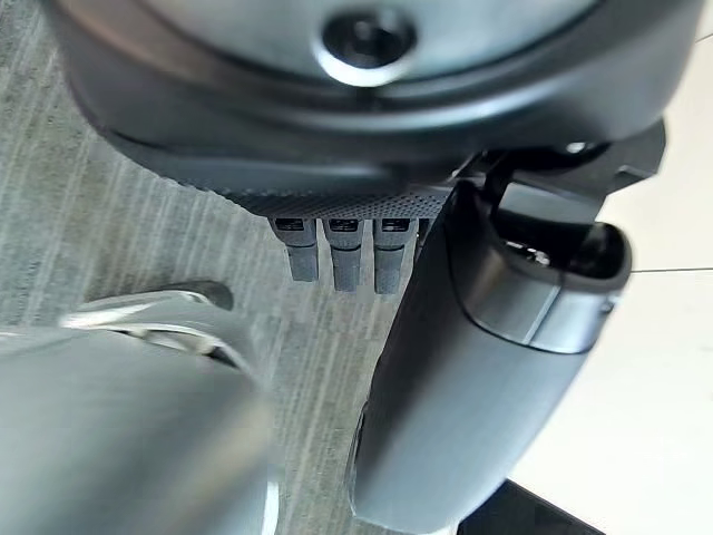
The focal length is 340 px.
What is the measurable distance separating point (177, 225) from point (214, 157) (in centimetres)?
51.6

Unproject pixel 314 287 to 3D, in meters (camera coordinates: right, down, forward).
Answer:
(-0.104, 0.009, 0.608)

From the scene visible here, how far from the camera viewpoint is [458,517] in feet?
0.301

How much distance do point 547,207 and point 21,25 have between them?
2.149 ft

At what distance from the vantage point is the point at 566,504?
527mm

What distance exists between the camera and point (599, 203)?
0.199 ft

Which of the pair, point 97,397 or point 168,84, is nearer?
point 168,84

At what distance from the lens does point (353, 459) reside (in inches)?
3.92

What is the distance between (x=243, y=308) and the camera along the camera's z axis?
1.821ft

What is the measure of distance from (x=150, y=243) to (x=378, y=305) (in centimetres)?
39.4

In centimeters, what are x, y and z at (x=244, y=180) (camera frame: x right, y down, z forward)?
(-2.5, -2.0, 6.7)

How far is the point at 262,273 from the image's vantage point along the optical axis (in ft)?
1.848

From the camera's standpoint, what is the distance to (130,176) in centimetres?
47.1

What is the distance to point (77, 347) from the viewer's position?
18.3cm

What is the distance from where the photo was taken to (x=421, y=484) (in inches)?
3.38

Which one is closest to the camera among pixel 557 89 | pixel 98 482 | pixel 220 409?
pixel 557 89

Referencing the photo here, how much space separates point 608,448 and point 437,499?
1.859 ft

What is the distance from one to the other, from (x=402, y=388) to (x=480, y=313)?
1.10 inches

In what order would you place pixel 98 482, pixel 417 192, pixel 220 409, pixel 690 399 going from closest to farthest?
pixel 417 192 < pixel 98 482 < pixel 220 409 < pixel 690 399

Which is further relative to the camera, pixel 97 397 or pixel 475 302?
pixel 97 397

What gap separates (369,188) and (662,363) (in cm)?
59.4

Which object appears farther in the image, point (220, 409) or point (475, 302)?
point (220, 409)

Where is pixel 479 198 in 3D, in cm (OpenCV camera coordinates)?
(2.0, -1.6, 6.4)
